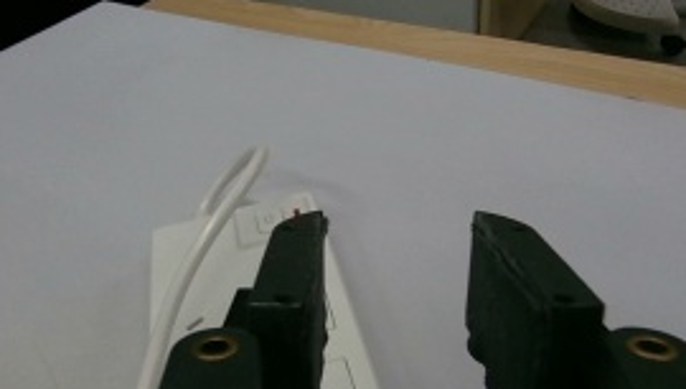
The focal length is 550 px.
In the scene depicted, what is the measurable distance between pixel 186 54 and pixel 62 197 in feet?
0.637

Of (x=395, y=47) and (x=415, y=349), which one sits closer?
(x=415, y=349)

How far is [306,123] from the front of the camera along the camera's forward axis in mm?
388

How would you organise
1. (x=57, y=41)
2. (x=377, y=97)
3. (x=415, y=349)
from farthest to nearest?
(x=57, y=41) → (x=377, y=97) → (x=415, y=349)

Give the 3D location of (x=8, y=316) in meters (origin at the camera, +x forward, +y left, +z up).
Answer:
(0.278, 0.170, -0.062)

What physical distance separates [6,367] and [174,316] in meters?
0.105

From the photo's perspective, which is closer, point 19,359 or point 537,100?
point 19,359

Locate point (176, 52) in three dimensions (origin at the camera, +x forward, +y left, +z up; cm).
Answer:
(50.4, 15.0, 12.7)

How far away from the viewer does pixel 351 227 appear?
0.988ft

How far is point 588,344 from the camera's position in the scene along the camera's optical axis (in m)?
0.071

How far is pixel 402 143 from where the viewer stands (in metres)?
0.356

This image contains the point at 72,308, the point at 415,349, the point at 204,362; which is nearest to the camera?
the point at 204,362

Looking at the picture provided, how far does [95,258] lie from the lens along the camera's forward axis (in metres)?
0.304

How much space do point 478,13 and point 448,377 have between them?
139.2 cm

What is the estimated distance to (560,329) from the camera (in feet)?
0.230

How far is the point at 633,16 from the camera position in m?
1.584

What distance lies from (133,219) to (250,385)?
0.945 ft

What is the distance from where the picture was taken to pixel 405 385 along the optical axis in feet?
0.735

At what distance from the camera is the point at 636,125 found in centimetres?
34.4

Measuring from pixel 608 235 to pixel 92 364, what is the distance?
25.6 cm

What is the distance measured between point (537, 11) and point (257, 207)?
1778mm

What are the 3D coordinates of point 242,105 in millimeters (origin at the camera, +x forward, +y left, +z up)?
(416, 75, 66)
